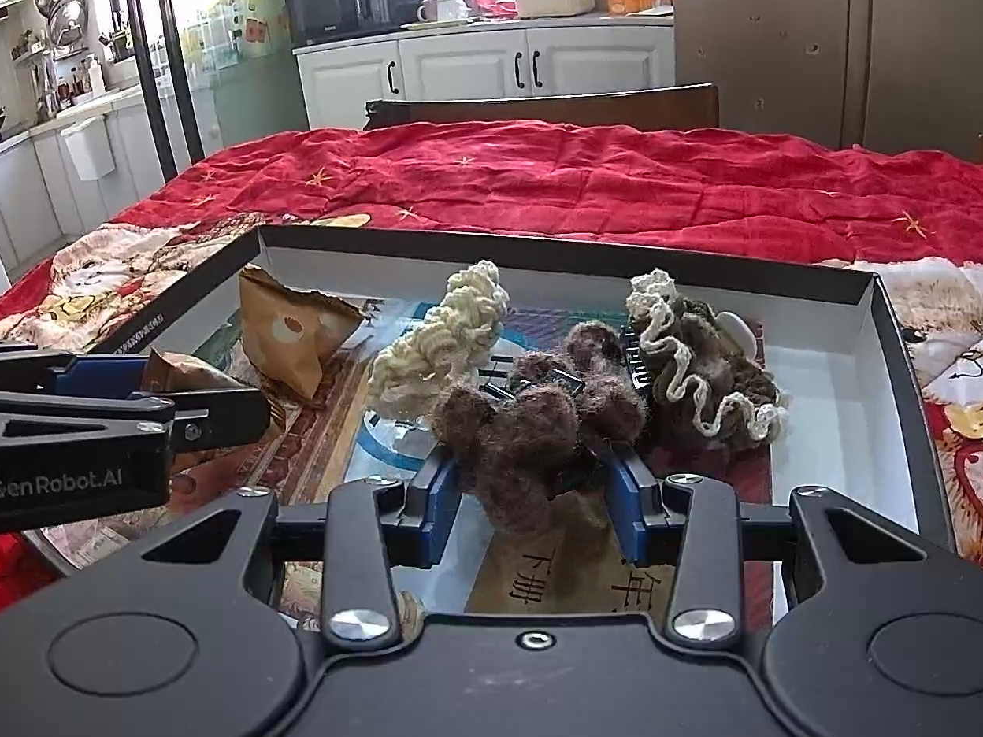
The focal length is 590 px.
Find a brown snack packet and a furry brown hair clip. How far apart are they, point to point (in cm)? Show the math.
Brown snack packet: pixel (291, 329), depth ≈ 21.8 cm
Furry brown hair clip: pixel (513, 442), depth ≈ 12.1 cm
Offset in the image plane ≈ 9.4 cm
Depth offset = 21.8 − 12.1 = 9.7 cm
Straight-line distance = √(offset in the image plane² + depth offset²) = √(9.4² + 9.7²) = 13.5 cm
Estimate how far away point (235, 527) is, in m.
0.072
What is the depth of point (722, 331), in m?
0.207
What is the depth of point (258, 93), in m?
1.931
